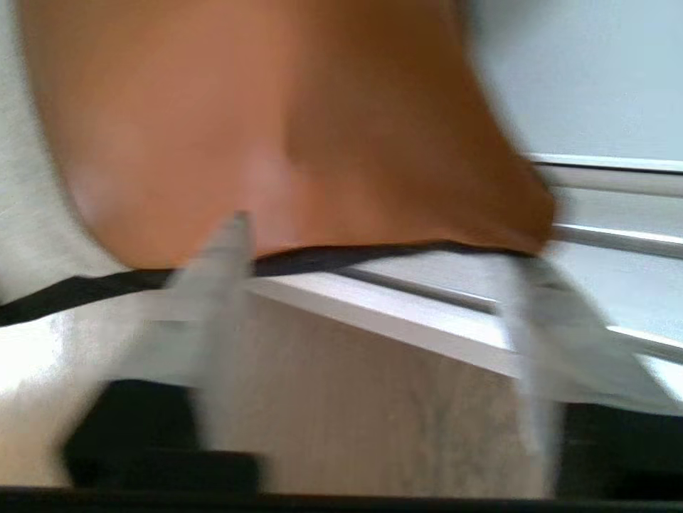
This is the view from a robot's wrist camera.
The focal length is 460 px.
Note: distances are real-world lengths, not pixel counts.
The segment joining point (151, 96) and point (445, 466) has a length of 27.0 cm.
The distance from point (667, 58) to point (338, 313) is 18.7 cm.
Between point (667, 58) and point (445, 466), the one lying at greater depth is point (445, 466).
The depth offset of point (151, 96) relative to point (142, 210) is -2.3 cm.
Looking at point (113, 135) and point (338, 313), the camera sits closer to point (113, 135).
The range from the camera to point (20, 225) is 22.3 cm.
